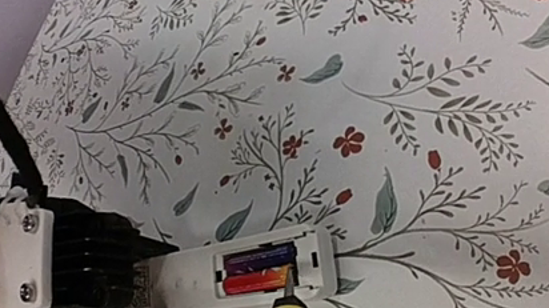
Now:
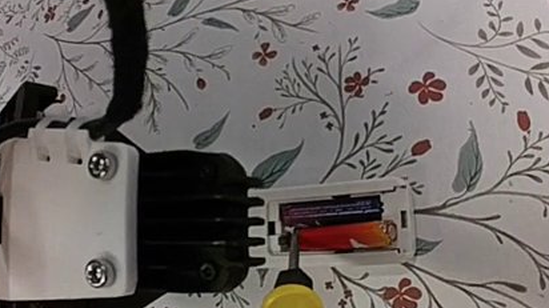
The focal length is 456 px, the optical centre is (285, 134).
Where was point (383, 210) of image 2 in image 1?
[296, 253]
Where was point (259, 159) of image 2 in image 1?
[220, 220]
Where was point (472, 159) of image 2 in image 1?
[387, 202]
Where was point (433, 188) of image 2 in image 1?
[355, 232]
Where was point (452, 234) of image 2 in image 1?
[372, 272]
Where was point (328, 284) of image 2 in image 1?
out of view
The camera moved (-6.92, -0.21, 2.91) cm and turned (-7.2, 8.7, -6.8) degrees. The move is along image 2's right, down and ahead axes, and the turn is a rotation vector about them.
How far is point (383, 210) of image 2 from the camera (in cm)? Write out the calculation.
In image 1: (296, 253)
Lens distortion: small
With the camera's turn undone = (296, 253) rotated by (7.2, -8.7, 6.8) degrees = (216, 191)
Parallax in x = 216 − 383 = -167 px
Pixels from centre = 216 − 285 = -69 px
Depth = (focal length × move right − pixels from centre × move ahead) / parallax = (456 × (-6.92) − (-69) × 2.91) / (-167) = (-3155.52 − (-200.79)) / (-167) = -2954.73 / (-167) = 17.7 cm
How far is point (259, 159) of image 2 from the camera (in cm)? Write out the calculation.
In image 1: (220, 220)
Lens distortion: small
With the camera's turn undone = (220, 220) rotated by (7.2, -8.7, 6.8) degrees = (142, 151)
Parallax in x = 142 − 259 = -117 px
Pixels from centre = 142 − 285 = -143 px
Depth = (focal length × move right − pixels from centre × move ahead) / parallax = (456 × (-6.92) − (-143) × 2.91) / (-117) = (-3155.52 − (-416.13)) / (-117) = -2739.39 / (-117) = 23.4 cm
